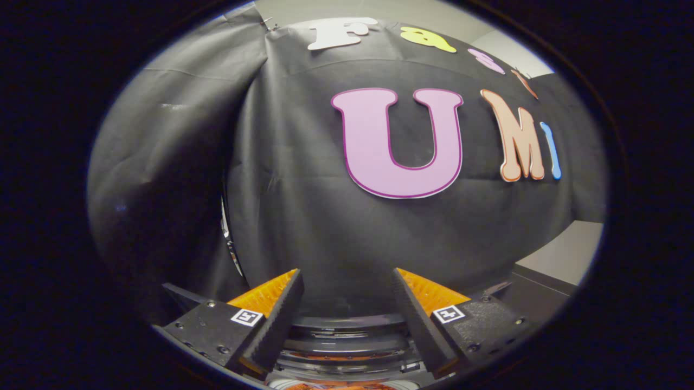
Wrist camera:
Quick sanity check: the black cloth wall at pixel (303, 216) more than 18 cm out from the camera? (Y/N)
Y
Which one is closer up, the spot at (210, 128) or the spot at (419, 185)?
In the comparison between the spot at (210, 128) and the spot at (419, 185), the closer to the camera is the spot at (210, 128).
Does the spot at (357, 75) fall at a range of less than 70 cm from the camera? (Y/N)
Y
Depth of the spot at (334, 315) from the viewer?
The photo places the spot at (334, 315) at a depth of 40.2 cm.
